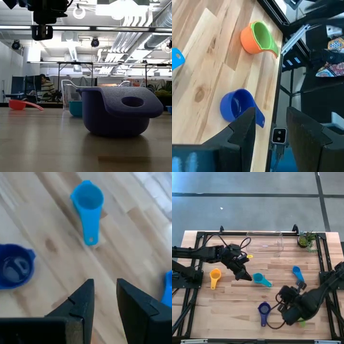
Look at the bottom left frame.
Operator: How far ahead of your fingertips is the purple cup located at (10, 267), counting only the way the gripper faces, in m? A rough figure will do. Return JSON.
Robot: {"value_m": 0.17}
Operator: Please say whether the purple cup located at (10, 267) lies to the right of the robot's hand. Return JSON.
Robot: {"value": false}
